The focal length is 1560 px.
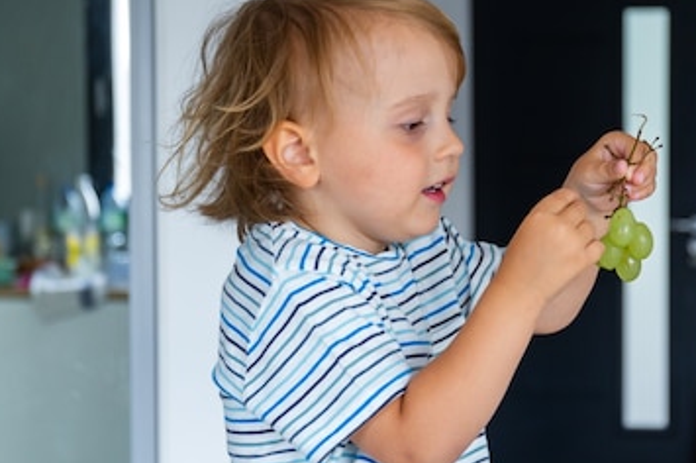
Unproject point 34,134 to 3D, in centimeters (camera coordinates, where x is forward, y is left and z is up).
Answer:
(277, 56, 17)

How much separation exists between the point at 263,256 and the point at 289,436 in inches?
5.9

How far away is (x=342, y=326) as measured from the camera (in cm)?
118

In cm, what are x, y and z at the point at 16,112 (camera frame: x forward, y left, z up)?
(277, 59, 21)

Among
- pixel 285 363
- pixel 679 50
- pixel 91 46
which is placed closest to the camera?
pixel 285 363

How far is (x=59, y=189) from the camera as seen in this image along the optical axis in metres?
2.77

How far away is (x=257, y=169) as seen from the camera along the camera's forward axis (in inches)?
50.7

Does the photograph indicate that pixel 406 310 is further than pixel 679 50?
No

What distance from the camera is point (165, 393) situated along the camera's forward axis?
2.67m

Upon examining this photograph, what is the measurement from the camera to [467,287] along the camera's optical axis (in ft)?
4.72

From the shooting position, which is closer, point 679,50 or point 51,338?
point 51,338

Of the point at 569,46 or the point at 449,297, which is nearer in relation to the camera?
the point at 449,297

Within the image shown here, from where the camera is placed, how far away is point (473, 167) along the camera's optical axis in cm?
587

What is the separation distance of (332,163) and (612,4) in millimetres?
4696

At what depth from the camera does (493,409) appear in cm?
114

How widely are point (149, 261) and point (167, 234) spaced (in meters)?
0.06

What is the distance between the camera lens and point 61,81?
2750 mm

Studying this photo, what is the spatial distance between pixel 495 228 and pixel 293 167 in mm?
4676

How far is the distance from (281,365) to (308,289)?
6 centimetres

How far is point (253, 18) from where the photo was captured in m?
1.29

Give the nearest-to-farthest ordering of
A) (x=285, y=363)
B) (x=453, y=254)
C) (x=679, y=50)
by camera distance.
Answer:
(x=285, y=363)
(x=453, y=254)
(x=679, y=50)

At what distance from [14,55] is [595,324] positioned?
3.45 meters

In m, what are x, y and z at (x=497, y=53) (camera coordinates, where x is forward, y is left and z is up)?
(5.84, -0.56, 0.67)
